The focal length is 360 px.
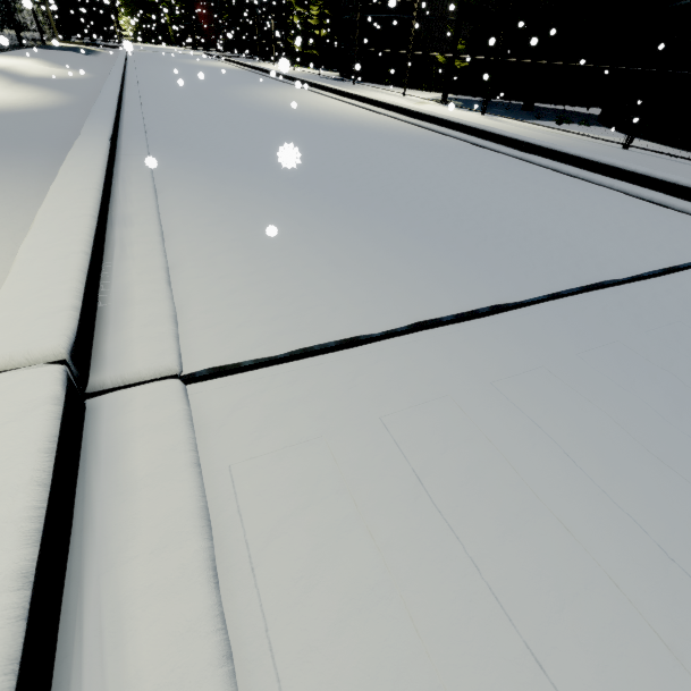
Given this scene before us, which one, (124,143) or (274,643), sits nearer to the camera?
(274,643)

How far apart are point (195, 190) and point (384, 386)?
141 inches

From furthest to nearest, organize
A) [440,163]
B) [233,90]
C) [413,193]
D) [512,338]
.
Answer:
1. [233,90]
2. [440,163]
3. [413,193]
4. [512,338]

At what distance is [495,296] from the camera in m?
2.73

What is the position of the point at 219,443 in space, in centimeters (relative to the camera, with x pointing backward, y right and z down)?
(-158, -54, 42)

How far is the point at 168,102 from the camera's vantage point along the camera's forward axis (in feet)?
31.6

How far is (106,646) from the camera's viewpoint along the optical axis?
967 millimetres

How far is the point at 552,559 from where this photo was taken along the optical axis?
4.17 ft

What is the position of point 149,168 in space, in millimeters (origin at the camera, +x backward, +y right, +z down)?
(-4484, -2387, -2155)

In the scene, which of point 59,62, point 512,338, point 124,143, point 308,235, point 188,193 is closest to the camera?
point 512,338

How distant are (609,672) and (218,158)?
636 cm

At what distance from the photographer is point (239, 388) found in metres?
1.82

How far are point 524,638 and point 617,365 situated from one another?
5.67 feet

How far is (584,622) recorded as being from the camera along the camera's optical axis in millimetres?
1129

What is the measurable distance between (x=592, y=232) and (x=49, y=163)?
24.0 ft

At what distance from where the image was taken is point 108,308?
7.10ft

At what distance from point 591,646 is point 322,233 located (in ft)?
10.6

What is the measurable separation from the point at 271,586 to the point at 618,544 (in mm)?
1265

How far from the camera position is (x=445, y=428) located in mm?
1706

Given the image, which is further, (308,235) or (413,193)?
(413,193)

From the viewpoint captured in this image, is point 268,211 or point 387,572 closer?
point 387,572

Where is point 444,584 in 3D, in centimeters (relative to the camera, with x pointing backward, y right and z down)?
(-119, 33, 79)

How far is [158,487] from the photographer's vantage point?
133 cm
